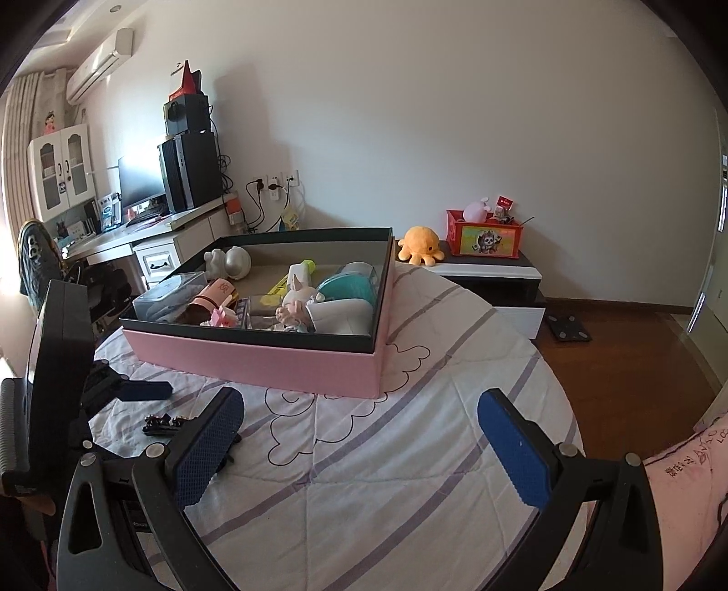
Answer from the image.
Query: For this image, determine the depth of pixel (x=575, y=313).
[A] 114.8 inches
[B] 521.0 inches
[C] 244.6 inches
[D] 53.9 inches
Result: [D]
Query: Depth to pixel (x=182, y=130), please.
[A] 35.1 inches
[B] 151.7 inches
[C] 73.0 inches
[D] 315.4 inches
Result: [A]
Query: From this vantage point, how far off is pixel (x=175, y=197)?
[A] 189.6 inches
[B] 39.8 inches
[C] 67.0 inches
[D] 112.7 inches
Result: [B]
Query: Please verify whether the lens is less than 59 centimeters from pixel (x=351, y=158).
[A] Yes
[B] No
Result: [B]
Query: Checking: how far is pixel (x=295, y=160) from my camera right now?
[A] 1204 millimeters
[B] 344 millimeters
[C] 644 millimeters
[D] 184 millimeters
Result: [A]
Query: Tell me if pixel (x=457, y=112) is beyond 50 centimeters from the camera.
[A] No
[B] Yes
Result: [B]
